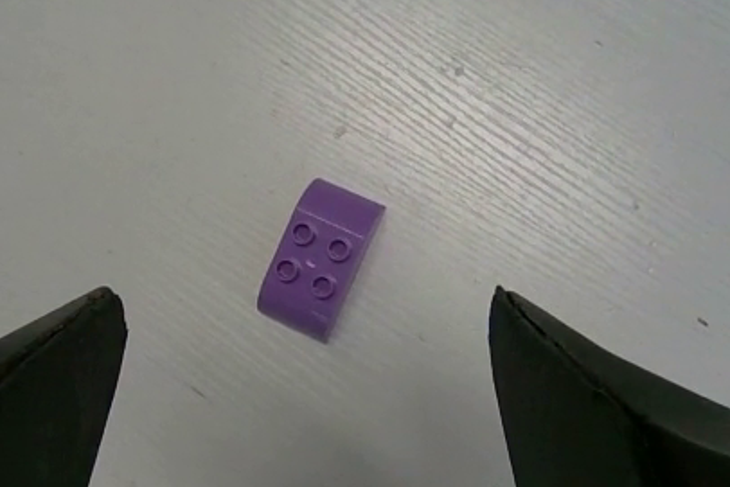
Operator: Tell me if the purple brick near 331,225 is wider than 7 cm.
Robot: No.
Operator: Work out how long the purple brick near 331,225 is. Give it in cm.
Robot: About 6.0 cm.
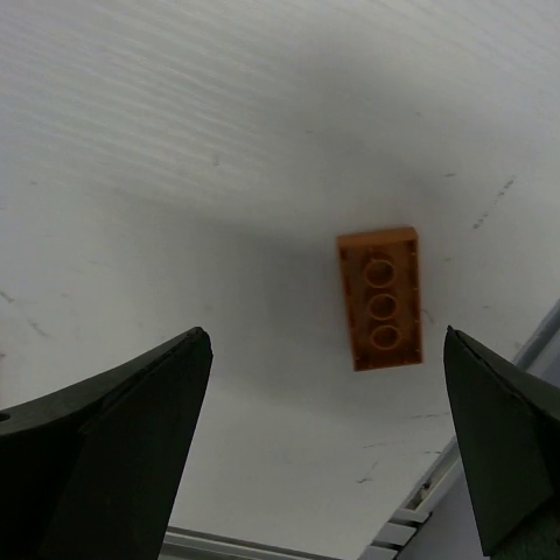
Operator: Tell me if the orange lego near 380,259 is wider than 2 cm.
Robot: Yes.
